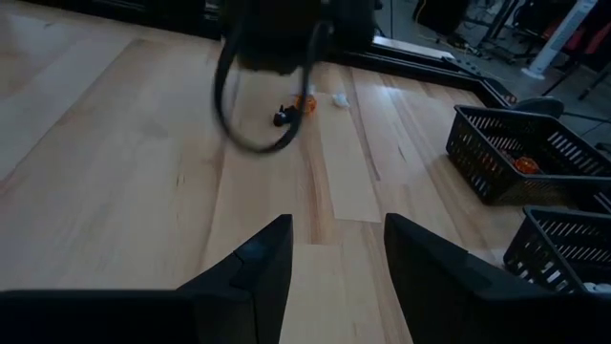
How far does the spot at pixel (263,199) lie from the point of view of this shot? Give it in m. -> It's roughly 0.245m from the lens.
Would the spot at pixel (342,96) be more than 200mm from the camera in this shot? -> yes
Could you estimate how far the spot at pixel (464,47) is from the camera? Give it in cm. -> The depth is 363.5cm.
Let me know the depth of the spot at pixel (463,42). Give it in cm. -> It's roughly 365.6cm from the lens.
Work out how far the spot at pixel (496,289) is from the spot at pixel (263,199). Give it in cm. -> ~20.1cm
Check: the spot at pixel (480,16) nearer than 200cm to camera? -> no
